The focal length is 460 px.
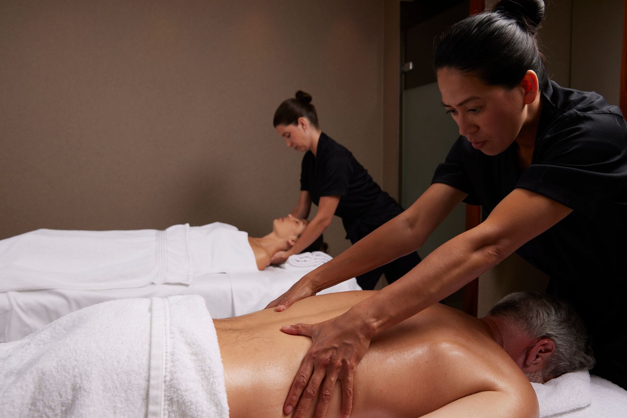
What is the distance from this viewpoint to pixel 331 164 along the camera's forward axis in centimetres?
247

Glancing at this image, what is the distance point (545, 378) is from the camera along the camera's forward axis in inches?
50.3

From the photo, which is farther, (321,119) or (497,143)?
(321,119)

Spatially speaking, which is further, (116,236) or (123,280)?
(116,236)

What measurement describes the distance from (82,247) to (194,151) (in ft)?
4.68

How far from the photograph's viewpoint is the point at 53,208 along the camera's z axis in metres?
3.09

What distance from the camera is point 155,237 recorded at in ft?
7.59

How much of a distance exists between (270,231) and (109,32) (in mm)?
1819

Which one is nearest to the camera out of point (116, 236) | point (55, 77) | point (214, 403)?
point (214, 403)

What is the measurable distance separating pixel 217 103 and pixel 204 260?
5.06ft

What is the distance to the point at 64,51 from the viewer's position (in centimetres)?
303

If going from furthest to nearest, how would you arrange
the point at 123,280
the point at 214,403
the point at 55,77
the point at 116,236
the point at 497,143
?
the point at 55,77
the point at 116,236
the point at 123,280
the point at 497,143
the point at 214,403

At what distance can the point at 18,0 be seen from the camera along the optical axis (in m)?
2.92

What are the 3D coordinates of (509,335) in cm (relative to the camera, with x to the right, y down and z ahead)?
(54, 34, 126)

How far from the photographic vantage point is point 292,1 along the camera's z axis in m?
3.45

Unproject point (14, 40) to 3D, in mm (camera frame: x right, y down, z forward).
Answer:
(-1929, -1084, 2931)

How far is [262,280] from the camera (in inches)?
80.3

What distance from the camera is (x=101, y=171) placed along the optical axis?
3.15 metres

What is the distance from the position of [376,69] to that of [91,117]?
7.16ft

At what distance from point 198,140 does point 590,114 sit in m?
2.76

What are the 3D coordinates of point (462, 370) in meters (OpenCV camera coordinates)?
(0.31, 0.34, 0.97)

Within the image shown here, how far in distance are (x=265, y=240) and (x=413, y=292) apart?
5.89ft

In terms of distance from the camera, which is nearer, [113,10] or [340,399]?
[340,399]
